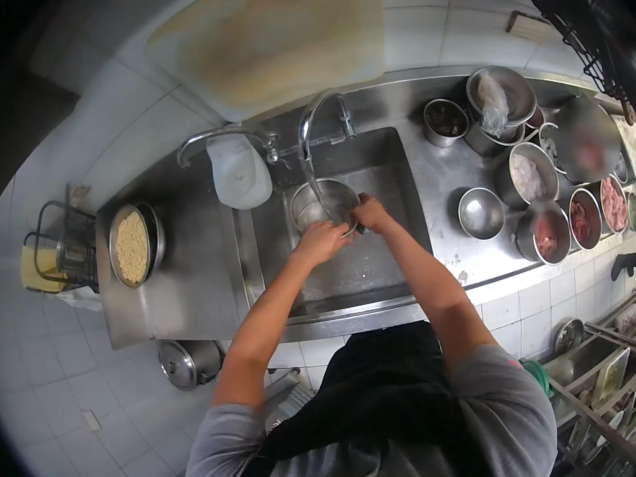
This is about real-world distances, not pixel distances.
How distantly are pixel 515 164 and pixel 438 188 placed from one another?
0.795ft

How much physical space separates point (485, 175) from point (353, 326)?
1.801 ft

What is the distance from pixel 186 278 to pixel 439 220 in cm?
88.0

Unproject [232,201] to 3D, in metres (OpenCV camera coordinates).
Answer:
(-0.228, -0.099, 0.614)

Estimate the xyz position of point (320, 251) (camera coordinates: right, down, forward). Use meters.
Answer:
(0.005, 0.027, 0.504)

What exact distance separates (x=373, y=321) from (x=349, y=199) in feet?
1.05

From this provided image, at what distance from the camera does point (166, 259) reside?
33.62 inches

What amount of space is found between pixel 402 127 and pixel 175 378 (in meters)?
1.69

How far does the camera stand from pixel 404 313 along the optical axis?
0.56m

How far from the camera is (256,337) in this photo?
0.37 m

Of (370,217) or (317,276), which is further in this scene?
(317,276)

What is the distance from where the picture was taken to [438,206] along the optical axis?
0.58m

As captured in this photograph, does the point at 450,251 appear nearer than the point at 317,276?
Yes

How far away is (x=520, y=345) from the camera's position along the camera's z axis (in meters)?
0.98

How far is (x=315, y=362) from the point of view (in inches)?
54.62

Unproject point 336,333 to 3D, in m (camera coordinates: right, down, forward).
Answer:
(0.045, 0.243, 0.590)

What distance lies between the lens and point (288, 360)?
1489 mm

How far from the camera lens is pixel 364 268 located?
0.91m

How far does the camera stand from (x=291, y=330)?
0.62m

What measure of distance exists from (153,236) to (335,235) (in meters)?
0.66
